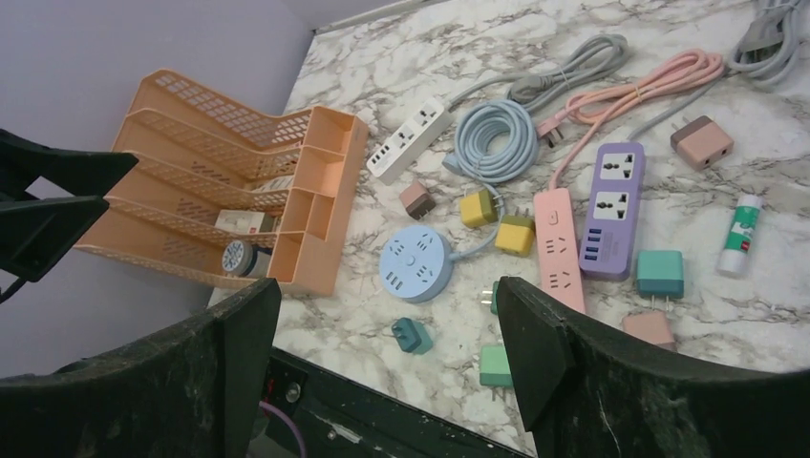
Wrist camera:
Question: Which side of the fingers is the pink power strip on, and how far over (cm)?
Answer: 18.2 centimeters right.

Question: Depth of the pink power strip from the viewer (cm)?
Answer: Roughly 46.7 centimeters.

Question: How far away along the pointing direction is the dark teal plug at (x=409, y=331) from the gripper fingertips (cm)?
Answer: Roughly 15.9 centimeters.

Question: Along the gripper's pointing direction, how far is the fingertip plane from the glue stick at (x=733, y=261) (cm)?
Answer: Roughly 14.5 centimeters.

Question: from the fingertips, is the round blue socket hub under 33 centimeters away
Answer: No.

Question: Figure out whether the glue stick at (x=733, y=261) lies left or right of the hand.
Answer: Right.

